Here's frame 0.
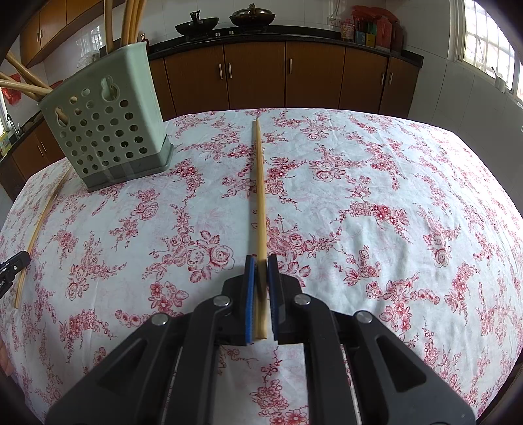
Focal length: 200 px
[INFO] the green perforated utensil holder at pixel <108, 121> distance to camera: 135 millimetres
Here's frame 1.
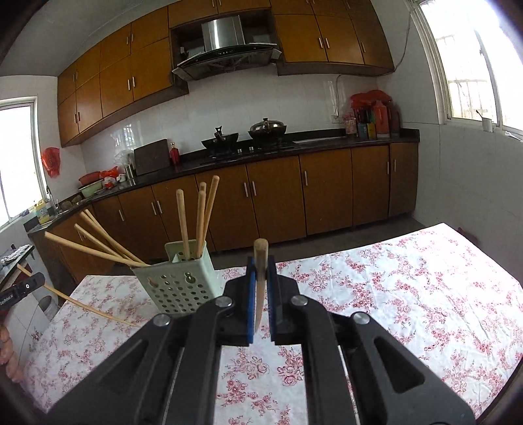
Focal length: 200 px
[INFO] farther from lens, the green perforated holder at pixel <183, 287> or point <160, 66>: Point <160, 66>
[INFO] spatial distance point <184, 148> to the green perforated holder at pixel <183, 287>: 1802 millimetres
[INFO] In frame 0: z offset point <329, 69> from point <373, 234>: 875 millimetres
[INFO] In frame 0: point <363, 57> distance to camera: 919 millimetres
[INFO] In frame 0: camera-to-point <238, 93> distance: 1124 millimetres
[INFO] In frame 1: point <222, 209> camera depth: 1464 millimetres
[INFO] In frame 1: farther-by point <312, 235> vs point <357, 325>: 1617 millimetres
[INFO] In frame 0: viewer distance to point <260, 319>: 103 millimetres
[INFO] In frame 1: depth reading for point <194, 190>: 1395 millimetres
